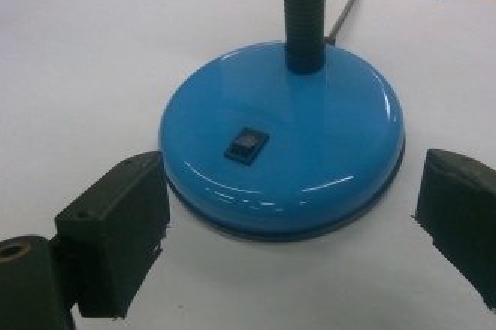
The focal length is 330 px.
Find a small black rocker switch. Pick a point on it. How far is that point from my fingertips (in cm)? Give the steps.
Where the fingertips would meet: pixel (295, 190), depth ≈ 11.2 cm
Small black rocker switch: pixel (245, 145), depth ≈ 16.2 cm
Ahead = object depth - fingertip depth = 16.2 - 11.2 = 5.0 cm
Right of the fingertips ≈ -2.1 cm
Down from the fingertips ≈ -1.9 cm
Total distance = √(ahead² + right² + down²) = √(5.0² + (-2.1)² + (-1.9)²) = 5.7 cm
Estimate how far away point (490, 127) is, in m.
0.19
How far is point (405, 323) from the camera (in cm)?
13.2
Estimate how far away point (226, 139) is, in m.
0.17
